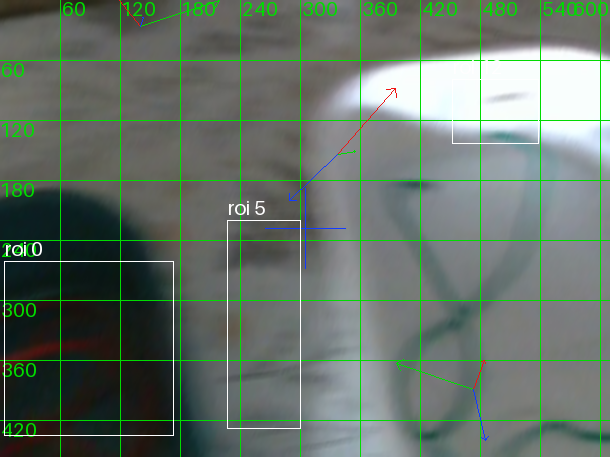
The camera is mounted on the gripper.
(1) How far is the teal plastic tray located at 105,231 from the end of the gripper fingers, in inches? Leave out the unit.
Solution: 7.1
